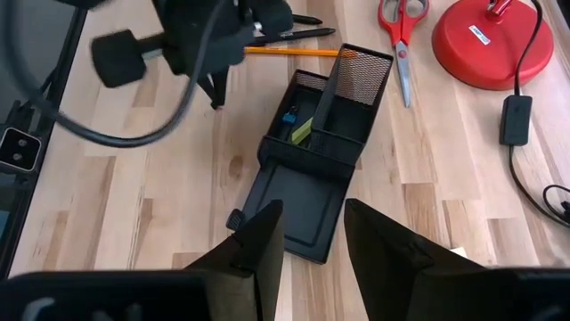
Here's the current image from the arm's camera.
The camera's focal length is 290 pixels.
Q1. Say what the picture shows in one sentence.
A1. A dark gripper is positioned over a wooden table holding a black organizer, red-handled scissors, writing tools and a round red base.

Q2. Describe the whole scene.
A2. A black desk organizer with mesh sides sits on a light wooden tabletop, with a few small items inside it. An orange pencil, dark pen-like items and a pair of scissors with red handles lie nearby, and a round red base with a black cord is at the upper right. Dark gripper fingers reach in from the bottom edge, and blurry black equipment with a cable hangs over the upper left.

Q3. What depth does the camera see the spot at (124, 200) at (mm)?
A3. 345

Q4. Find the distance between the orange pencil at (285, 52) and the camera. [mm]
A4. 410

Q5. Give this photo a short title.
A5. Black desk organizer on a wooden table

